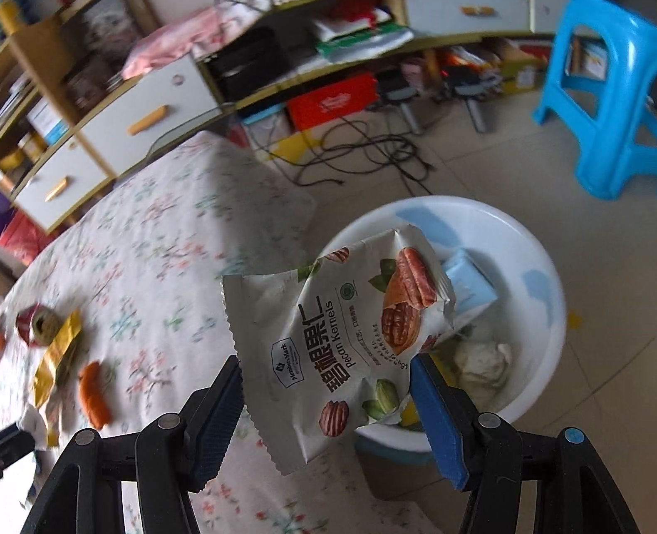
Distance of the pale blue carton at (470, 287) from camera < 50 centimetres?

Yes.

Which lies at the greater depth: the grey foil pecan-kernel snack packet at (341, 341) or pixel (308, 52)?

Pixel (308, 52).

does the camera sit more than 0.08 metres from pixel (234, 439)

Yes.

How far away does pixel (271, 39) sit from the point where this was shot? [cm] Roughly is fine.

53 centimetres.

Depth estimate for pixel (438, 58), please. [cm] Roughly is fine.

65 centimetres.

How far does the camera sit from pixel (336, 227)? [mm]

584 millimetres.

